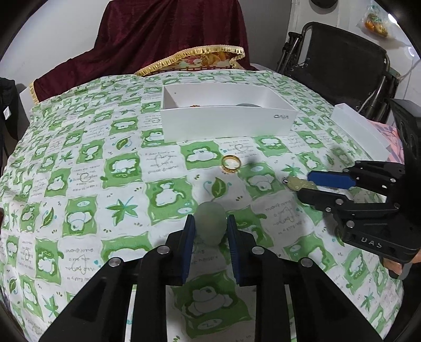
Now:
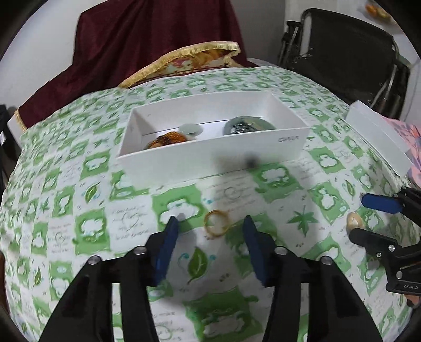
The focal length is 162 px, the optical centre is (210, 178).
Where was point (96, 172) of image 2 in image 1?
[125, 130]
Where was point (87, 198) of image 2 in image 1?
[118, 146]
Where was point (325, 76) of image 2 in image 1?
[318, 84]
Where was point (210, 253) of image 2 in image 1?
[227, 181]
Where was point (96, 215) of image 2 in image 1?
[129, 157]
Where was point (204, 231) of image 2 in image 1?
[221, 168]
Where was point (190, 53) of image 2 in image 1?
[202, 52]
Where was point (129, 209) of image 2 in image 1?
[160, 153]
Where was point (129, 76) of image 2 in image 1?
[146, 66]
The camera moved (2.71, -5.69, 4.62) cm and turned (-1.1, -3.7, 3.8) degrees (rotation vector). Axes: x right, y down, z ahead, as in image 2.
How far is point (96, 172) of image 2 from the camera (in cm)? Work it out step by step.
In image 1: (125, 130)
Lens distortion: too large to triangulate
Estimated depth ≈ 16.0 cm
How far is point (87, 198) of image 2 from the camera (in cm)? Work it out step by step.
In image 1: (118, 146)
Lens distortion: too large to triangulate
Estimated depth ≈ 13.7 cm
